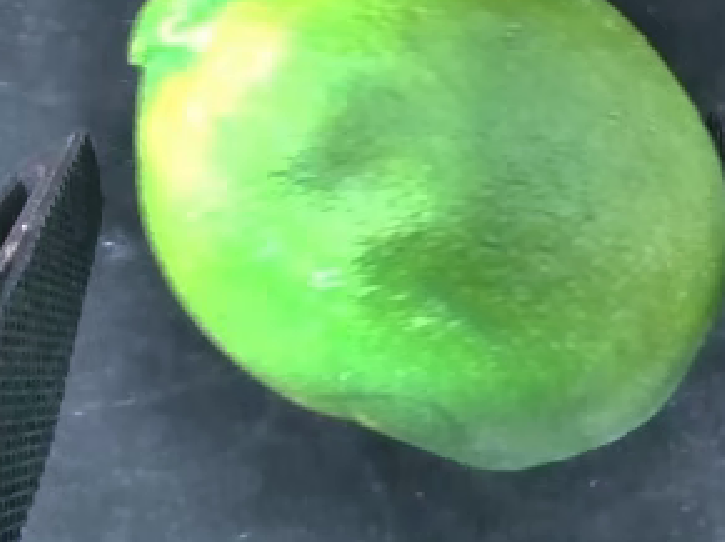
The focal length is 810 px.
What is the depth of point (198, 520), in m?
0.167
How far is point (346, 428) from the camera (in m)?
0.159
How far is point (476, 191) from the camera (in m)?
0.076
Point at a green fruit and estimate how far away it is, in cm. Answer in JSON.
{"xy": [433, 181], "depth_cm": 7.5}
